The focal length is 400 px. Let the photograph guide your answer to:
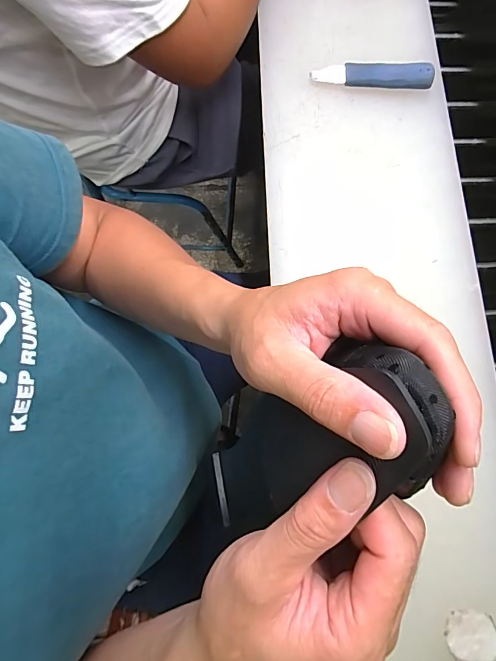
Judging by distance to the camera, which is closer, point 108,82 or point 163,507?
point 163,507

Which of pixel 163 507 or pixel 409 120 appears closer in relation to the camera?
pixel 163 507

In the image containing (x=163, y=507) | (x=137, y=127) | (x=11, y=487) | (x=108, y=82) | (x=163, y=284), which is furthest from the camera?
(x=137, y=127)

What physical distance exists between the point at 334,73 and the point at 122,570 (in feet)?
1.805

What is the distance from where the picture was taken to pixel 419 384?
0.153m

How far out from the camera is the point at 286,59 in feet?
1.577

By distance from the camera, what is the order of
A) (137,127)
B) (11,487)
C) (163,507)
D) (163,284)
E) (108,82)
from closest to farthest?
(11,487), (163,284), (163,507), (108,82), (137,127)

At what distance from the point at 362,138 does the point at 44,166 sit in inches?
13.74

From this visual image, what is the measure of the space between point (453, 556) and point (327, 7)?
2.209ft

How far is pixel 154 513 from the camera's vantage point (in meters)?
0.327

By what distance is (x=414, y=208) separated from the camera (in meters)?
0.441

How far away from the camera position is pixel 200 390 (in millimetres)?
463

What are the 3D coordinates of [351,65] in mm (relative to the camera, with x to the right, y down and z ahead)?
(135, -340, 458)

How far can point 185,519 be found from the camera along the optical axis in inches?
20.24

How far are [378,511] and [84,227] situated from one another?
0.318m

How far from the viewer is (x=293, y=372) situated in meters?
0.177

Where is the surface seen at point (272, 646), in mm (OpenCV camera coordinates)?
(14, 134, 189)

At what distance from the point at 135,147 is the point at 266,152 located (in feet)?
0.871

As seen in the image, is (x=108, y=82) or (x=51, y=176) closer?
(x=51, y=176)

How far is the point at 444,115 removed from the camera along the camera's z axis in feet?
1.488

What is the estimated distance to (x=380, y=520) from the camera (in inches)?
7.17

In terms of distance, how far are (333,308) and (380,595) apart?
124 mm

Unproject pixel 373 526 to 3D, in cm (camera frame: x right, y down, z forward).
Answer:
(5.9, 8.6, 18.3)
